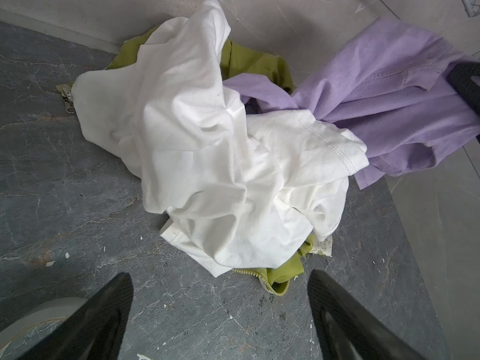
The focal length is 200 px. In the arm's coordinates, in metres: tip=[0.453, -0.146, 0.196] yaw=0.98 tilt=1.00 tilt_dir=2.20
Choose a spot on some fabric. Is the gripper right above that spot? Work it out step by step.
Fabric: at (247, 182)
Where the gripper would land: (146, 282)
Error right in the image ~ 0.071 m
Error up in the image ~ 0.092 m
Image right, in the arm's axes = (cos(yaw), sin(yaw)) = (cos(0.98), sin(0.98)) = (0.557, 0.830)
Image up, in the arm's axes = (-sin(yaw), cos(yaw)) = (-0.830, 0.557)
Move = error right * image right + error up * image up = 0.071 * (0.557, 0.830) + 0.092 * (-0.830, 0.557) = (-0.037, 0.110) m
New position = tip + move = (0.453, -0.146) + (-0.037, 0.110) = (0.416, -0.036) m
Length of the move = sqrt((-0.037)**2 + 0.110**2) = 0.116 m
Lined up (within 0.02 m)? 0.116 >= 0.02, so no
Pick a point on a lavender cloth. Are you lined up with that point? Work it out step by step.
Lavender cloth: at (381, 91)
Where the gripper would land: (146, 282)
Error right in the image ~ 0.196 m
Error up in the image ~ 0.186 m
Image right, in the arm's axes = (cos(yaw), sin(yaw)) = (cos(0.98), sin(0.98)) = (0.557, 0.830)
Image up, in the arm's axes = (-sin(yaw), cos(yaw)) = (-0.830, 0.557)
Move = error right * image right + error up * image up = 0.196 * (0.557, 0.830) + 0.186 * (-0.830, 0.557) = (-0.045, 0.266) m
New position = tip + move = (0.453, -0.146) + (-0.045, 0.266) = (0.408, 0.120) m
Length of the move = sqrt((-0.045)**2 + 0.266**2) = 0.270 m
Lined up (within 0.02 m)? 0.270 >= 0.02, so no
